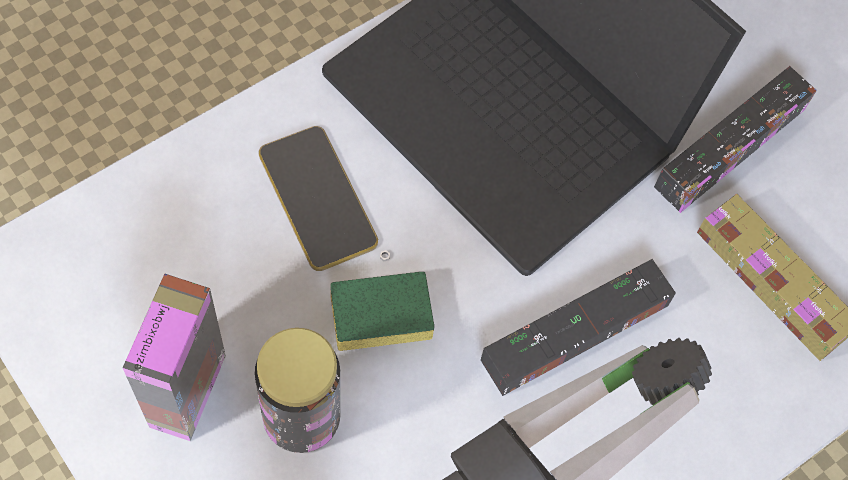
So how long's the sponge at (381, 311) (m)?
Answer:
Approx. 0.10 m.
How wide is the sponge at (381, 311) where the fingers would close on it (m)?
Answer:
Approx. 0.07 m.
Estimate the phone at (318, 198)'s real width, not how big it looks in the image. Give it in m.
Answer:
Approx. 0.08 m.
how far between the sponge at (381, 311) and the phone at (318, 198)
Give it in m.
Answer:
Approx. 0.15 m.
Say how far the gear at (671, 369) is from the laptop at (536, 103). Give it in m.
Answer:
Approx. 0.52 m.
